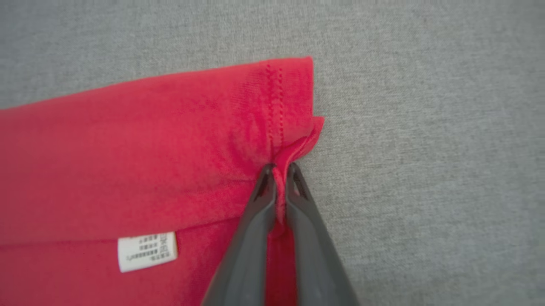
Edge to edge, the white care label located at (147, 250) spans 0.013 m.
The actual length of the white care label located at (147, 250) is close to 0.027 m.
